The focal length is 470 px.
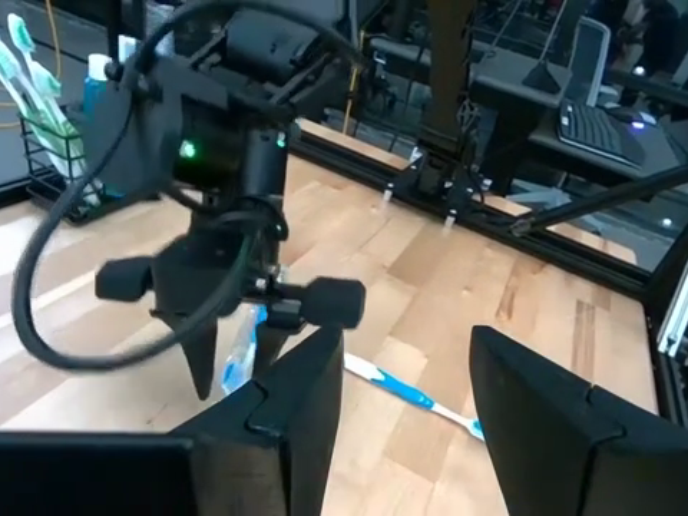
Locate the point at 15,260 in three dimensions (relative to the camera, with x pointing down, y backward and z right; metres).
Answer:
(0.002, -0.454, -0.316)

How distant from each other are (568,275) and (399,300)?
0.293 m

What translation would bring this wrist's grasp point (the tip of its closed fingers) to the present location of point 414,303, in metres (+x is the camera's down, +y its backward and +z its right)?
(0.032, -0.424, 0.068)

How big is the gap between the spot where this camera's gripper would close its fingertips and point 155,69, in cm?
21.3

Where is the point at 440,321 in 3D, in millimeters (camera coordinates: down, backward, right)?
(71, -515, 109)

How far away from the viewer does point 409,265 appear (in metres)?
0.597

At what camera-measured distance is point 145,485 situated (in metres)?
0.036

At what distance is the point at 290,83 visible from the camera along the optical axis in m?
0.284

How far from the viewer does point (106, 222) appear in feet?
1.758

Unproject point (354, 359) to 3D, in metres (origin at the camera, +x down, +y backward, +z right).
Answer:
(0.096, -0.440, 0.011)

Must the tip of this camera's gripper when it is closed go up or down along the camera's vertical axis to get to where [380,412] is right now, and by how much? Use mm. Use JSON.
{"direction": "down", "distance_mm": 112}

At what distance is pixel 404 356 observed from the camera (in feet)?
1.501

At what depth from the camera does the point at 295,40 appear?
0.291 m

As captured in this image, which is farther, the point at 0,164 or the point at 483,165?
the point at 483,165

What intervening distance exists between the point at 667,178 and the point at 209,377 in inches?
23.39

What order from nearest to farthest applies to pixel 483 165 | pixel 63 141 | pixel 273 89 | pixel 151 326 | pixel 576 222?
pixel 273 89 → pixel 151 326 → pixel 63 141 → pixel 576 222 → pixel 483 165

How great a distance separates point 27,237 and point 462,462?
18.68 inches

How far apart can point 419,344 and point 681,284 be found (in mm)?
375

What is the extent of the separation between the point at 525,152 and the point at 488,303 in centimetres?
61.9

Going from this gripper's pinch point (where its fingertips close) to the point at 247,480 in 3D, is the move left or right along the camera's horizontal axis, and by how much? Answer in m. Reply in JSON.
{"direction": "left", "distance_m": 0.024}

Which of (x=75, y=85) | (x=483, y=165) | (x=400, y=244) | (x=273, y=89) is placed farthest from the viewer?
(x=75, y=85)

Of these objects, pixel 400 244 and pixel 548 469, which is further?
pixel 400 244

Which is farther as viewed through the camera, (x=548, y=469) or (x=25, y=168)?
(x=25, y=168)

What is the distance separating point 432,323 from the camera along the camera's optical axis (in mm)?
509

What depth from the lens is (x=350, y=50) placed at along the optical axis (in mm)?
295

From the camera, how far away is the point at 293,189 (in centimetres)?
69.9

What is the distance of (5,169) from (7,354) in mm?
286
